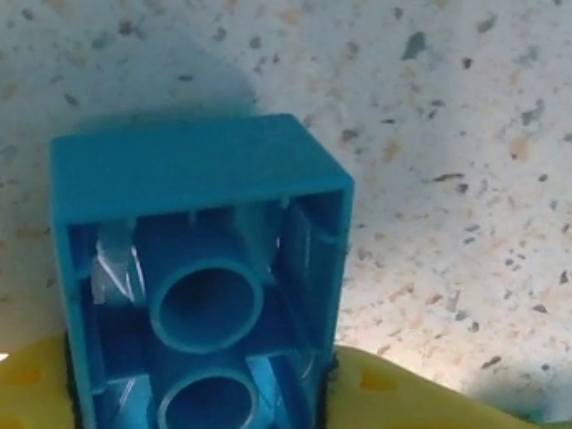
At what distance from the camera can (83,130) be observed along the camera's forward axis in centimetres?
8.1

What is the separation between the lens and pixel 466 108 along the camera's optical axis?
0.341 feet

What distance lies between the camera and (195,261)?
70 mm

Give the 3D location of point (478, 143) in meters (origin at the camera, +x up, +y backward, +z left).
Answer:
(0.012, -0.108, -0.030)

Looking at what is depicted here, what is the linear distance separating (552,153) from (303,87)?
0.164 ft

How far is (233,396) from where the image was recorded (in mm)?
85

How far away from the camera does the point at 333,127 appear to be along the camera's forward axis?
9.6 cm

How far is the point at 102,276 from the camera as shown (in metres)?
0.079

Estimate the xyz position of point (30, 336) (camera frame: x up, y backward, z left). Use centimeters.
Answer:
(-1.8, -9.4, 3.8)

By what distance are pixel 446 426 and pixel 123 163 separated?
0.045 metres

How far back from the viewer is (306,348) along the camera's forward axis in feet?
0.275

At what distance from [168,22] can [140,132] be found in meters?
0.014

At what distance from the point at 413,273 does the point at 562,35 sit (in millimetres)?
45

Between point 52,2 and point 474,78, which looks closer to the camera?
point 52,2

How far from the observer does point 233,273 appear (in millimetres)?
77

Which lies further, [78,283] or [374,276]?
[374,276]

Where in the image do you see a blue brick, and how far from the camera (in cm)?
(202, 300), 7.9 cm

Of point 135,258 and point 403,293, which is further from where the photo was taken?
point 403,293
